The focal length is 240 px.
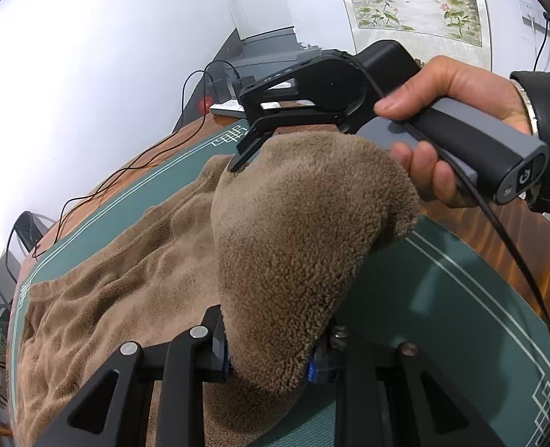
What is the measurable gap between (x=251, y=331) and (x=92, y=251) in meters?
0.406

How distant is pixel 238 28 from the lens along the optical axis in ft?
5.314

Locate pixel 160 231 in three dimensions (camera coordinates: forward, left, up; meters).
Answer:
(0.235, 0.125, -0.008)

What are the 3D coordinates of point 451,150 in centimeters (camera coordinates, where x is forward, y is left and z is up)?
(9.9, -10.0, 4.1)

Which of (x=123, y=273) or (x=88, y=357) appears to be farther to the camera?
(x=123, y=273)

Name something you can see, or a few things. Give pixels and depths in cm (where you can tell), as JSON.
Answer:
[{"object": "wooden table", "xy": [514, 232]}, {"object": "brown fleece garment", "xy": [128, 280], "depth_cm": 19.6}, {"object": "green mat", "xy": [445, 292], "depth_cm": 15.9}]

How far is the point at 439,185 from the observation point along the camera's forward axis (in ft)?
0.400

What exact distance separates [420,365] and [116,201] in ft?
1.797

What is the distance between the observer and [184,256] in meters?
0.213

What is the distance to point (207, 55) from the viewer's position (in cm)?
160.5

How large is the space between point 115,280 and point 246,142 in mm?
190

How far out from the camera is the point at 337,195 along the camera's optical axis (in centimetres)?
7.3

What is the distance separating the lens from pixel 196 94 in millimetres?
1749

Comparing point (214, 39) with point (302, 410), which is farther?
point (214, 39)

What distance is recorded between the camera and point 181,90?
1635 mm

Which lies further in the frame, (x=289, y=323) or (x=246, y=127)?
(x=246, y=127)

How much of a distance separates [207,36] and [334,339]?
228.7 centimetres

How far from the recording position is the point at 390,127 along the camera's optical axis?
5.56 inches
